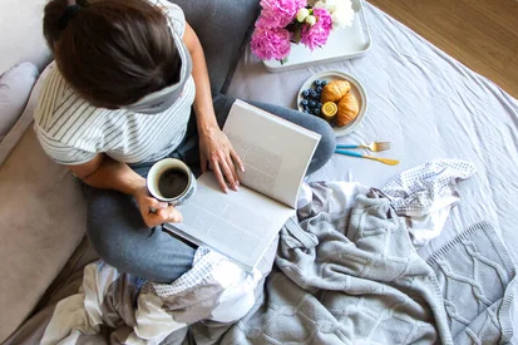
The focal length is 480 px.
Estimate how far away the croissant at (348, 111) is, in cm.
135.7
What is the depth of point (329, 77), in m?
1.406
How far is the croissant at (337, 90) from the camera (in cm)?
135.9
